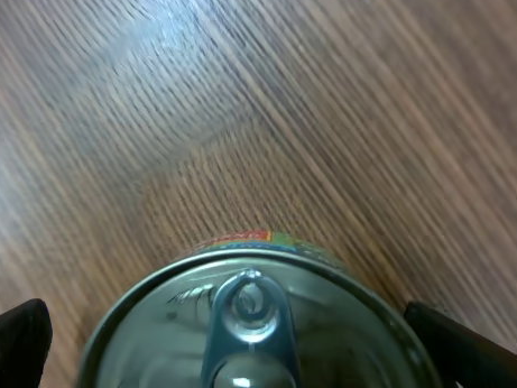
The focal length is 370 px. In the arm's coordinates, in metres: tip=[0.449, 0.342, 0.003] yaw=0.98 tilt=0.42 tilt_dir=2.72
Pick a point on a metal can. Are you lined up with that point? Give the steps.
Metal can: pixel (252, 315)
Where the gripper would land: (224, 318)
Gap right in the image ≈ 0.007 m
Gap up in the image ≈ 0.009 m
Image right, in the arm's axes = (cos(yaw), sin(yaw)) = (cos(0.98), sin(0.98)) = (0.557, 0.830)
Image up, in the arm's axes = (-sin(yaw), cos(yaw)) = (-0.830, 0.557)
Move = gap right * image right + gap up * image up = 0.007 * (0.557, 0.830) + 0.009 * (-0.830, 0.557) = (-0.004, 0.011) m
Goal = tip + move = (0.449, 0.342) + (-0.004, 0.011) = (0.445, 0.353) m
Length of the move = sqrt((-0.004)^2 + 0.011^2) = 0.012 m
Lined up (within 0.02 m)? 0.012 < 0.02, so yes
